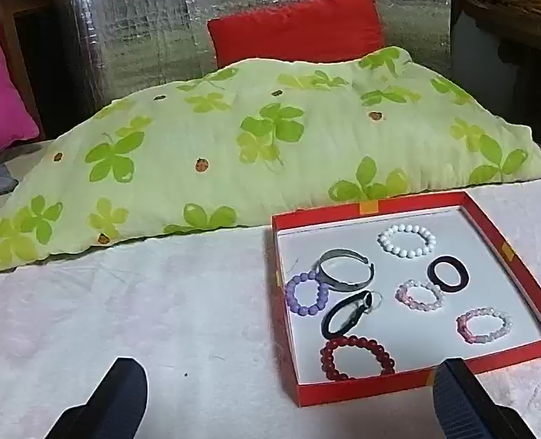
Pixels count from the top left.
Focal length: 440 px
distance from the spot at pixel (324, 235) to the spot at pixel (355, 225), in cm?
Approximately 4.5 cm.
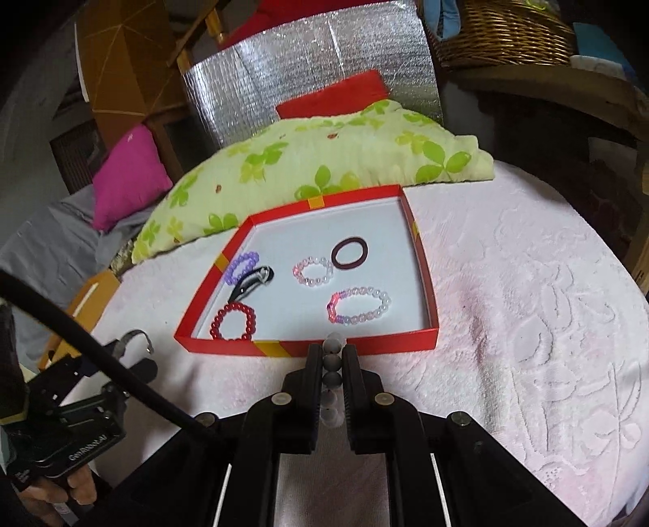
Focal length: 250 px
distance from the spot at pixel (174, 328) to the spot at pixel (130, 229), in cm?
Approximately 63.4 cm.
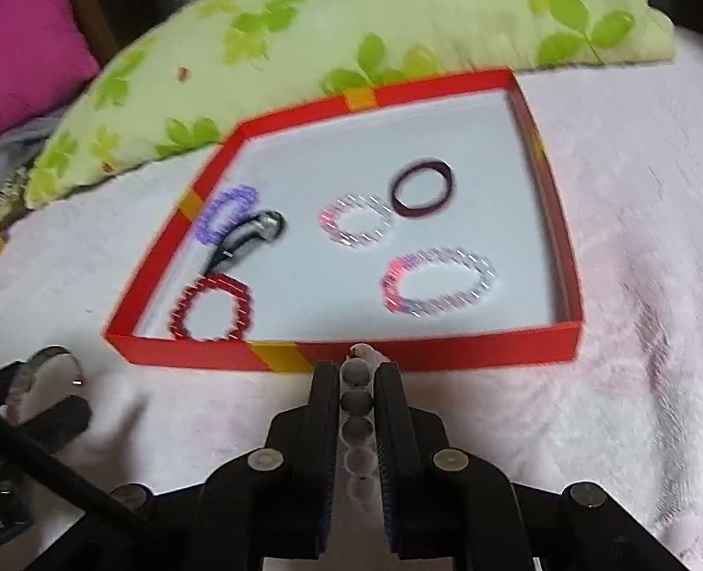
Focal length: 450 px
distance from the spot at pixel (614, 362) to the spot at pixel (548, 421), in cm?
Approximately 4.4 cm.
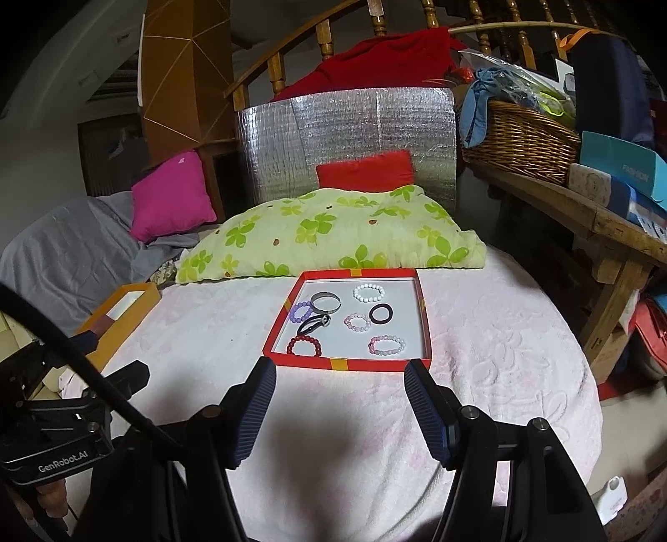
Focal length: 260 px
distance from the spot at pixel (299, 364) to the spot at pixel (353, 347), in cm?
Approximately 9.5 cm.
